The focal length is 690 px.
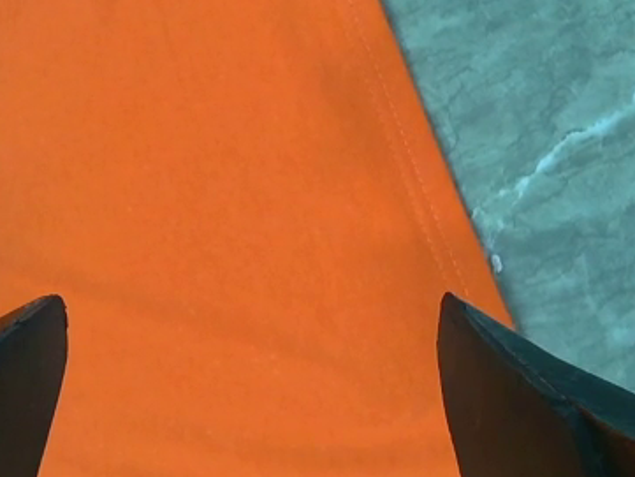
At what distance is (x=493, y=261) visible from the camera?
0.901 ft

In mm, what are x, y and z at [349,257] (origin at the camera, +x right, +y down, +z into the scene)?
(12, 8, 284)

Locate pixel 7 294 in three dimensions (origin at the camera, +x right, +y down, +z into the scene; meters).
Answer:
(-0.145, 0.026, 0.314)

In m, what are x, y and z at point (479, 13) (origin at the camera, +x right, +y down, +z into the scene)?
(0.061, -0.086, 0.267)

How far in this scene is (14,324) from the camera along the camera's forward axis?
0.120 meters

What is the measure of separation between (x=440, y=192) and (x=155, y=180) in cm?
12.0

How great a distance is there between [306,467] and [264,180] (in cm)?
12.3

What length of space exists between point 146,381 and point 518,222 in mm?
172

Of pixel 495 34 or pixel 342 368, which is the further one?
pixel 342 368

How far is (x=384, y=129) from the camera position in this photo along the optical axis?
0.908ft

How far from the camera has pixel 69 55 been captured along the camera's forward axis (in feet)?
0.979

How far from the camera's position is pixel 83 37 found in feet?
0.972

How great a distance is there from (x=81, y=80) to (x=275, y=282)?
0.124 m

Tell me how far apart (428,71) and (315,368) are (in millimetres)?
129

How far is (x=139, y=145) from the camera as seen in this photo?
0.296 m

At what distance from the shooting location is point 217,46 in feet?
0.938

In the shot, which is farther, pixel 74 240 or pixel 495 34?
pixel 74 240

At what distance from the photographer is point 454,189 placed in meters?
0.274

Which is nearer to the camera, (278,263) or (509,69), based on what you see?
(509,69)

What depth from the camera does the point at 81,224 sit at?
0.304m

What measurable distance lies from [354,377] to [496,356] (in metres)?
0.184
